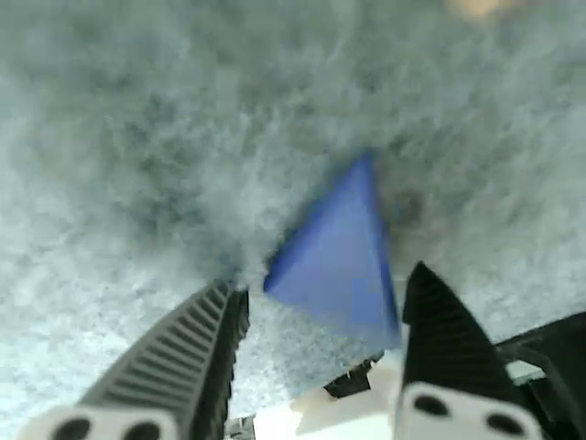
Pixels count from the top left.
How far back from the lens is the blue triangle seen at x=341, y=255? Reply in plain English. The blue triangle seen at x=341, y=255 is at a depth of 4.2in.
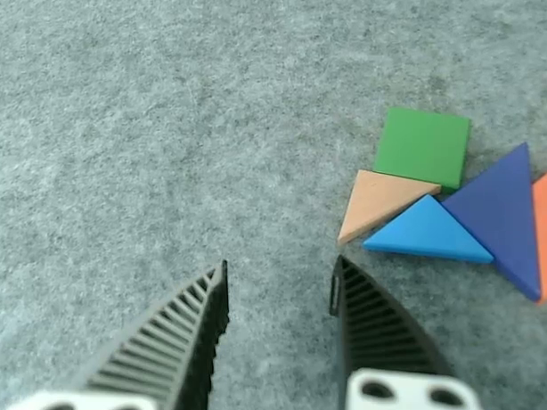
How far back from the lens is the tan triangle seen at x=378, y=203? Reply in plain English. The tan triangle seen at x=378, y=203 is at a depth of 6.3in.
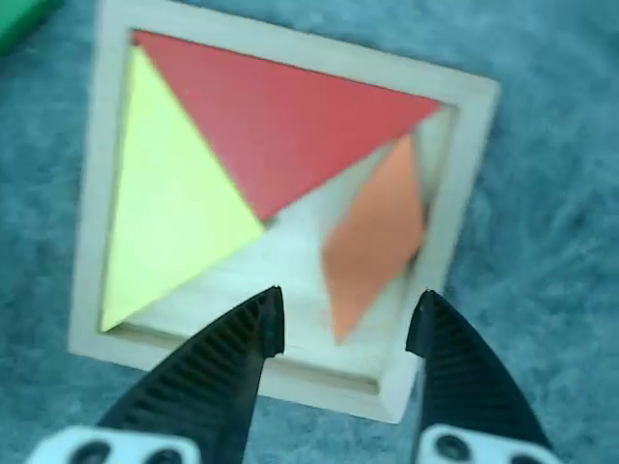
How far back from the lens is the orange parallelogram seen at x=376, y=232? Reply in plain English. The orange parallelogram seen at x=376, y=232 is at a depth of 5.9in.
